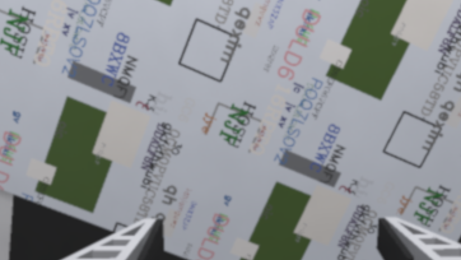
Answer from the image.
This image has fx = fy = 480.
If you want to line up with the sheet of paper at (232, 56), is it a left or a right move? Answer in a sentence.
Relative to my fingers, the sheet of paper at (232, 56) is on my left.
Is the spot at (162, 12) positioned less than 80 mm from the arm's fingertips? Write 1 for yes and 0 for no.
0
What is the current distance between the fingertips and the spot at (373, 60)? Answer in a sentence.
From the fingertips, the distance to the spot at (373, 60) comes to 13.2 cm.
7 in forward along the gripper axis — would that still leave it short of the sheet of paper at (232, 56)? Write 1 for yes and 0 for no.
0
